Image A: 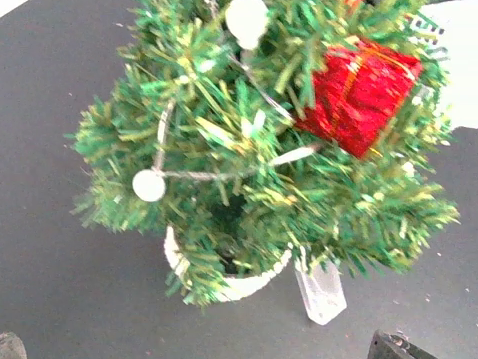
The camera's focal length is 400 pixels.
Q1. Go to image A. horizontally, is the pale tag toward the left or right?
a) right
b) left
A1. a

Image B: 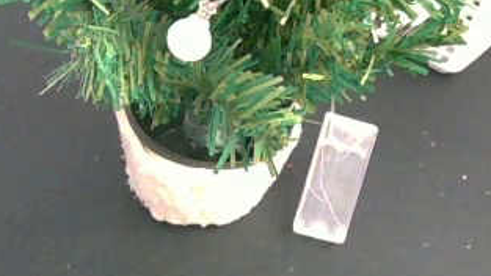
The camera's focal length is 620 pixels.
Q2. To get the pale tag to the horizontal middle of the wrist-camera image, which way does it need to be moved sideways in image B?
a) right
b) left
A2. b

